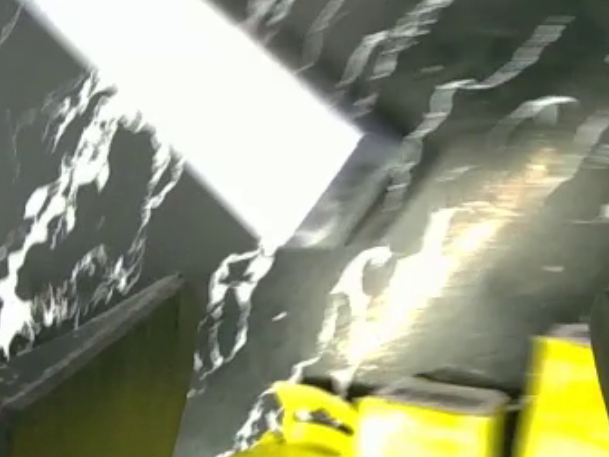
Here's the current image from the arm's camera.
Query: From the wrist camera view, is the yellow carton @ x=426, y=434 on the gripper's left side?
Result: no
